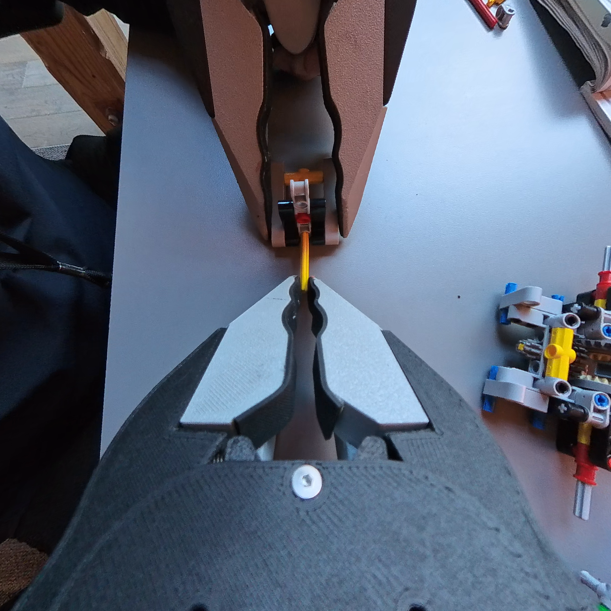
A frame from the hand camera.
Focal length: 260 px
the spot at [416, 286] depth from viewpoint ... 15.4 cm
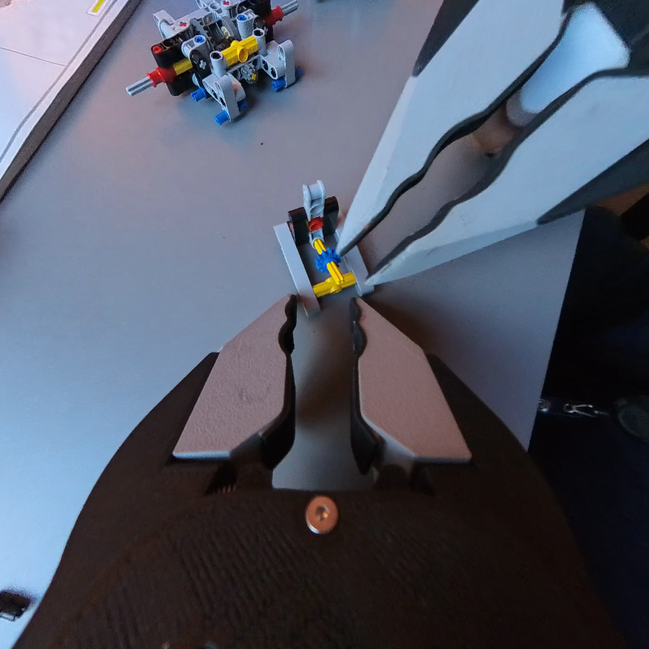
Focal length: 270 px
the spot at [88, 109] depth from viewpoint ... 18.4 cm
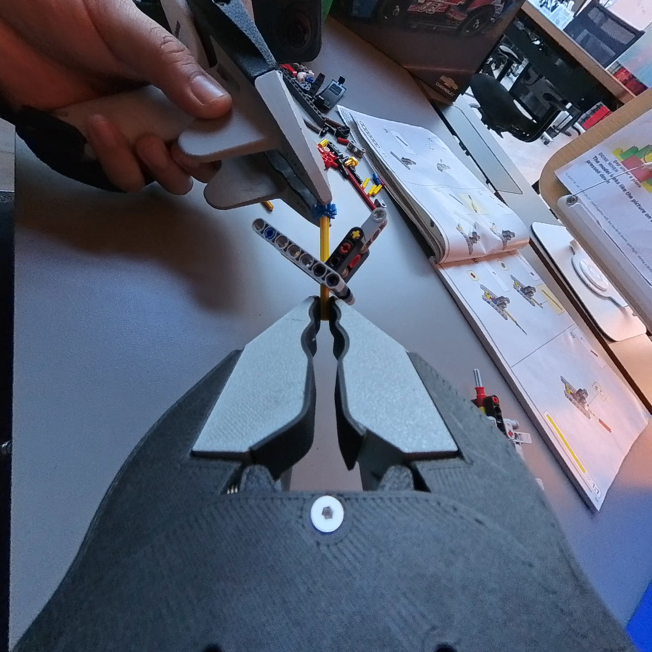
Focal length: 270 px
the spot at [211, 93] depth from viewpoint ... 12.9 cm
